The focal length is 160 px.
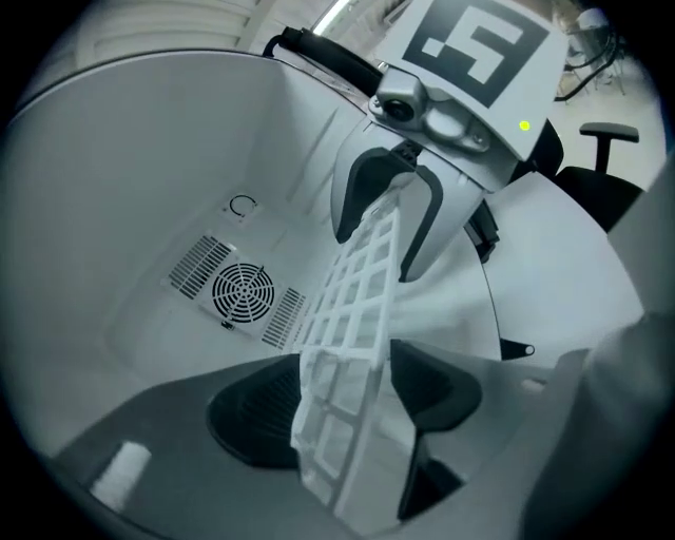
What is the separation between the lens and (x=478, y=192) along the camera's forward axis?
0.07m

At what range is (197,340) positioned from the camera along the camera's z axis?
13.5 centimetres

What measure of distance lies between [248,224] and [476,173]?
266 mm

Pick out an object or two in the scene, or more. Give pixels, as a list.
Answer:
- shelf [360,285]

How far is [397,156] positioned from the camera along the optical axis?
0.295ft

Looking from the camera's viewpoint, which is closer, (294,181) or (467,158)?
(467,158)

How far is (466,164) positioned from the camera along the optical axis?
64 mm

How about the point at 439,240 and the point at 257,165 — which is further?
the point at 257,165

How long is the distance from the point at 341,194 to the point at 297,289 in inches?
6.12

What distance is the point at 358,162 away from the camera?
103 mm

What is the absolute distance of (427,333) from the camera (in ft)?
0.69

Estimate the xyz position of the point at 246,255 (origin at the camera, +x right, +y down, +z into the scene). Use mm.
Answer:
(-129, -15, 204)

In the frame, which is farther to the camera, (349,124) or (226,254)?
(226,254)

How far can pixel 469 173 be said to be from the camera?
0.07m

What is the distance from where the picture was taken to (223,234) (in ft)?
0.64

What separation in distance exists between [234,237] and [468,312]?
34.1cm

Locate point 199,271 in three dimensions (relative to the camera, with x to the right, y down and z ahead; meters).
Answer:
(-0.173, 0.006, 0.162)

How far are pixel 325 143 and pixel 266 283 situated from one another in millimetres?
205
